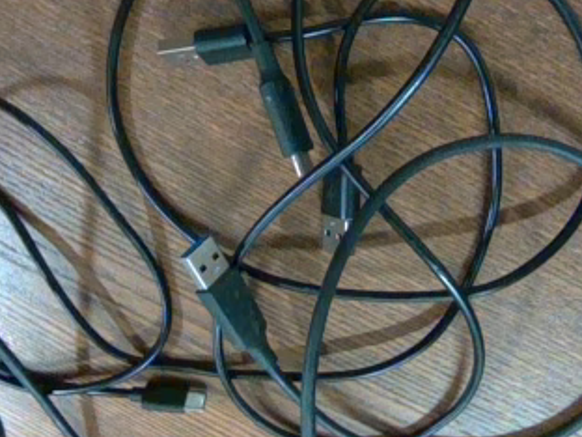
**Question:** Estimate, in the real 3D scene, the distance from the point at (387, 223) to the point at (435, 94). [cm]
**Answer:** about 4.4 centimeters

**Question:** Say the depth of the point at (86, 346). [cm]
**Answer:** about 23.1 centimeters

**Question:** What distance separates the point at (435, 94) from the camera in cm?
**Answer:** about 19.0 centimeters

**Question:** Report the point-to-point distance between the point at (86, 346) and the point at (564, 206). [cm]
**Answer:** about 17.8 centimeters

**Question:** how far between the point at (418, 389) and the point at (66, 404)
[cm]
**Answer:** about 13.7 centimeters

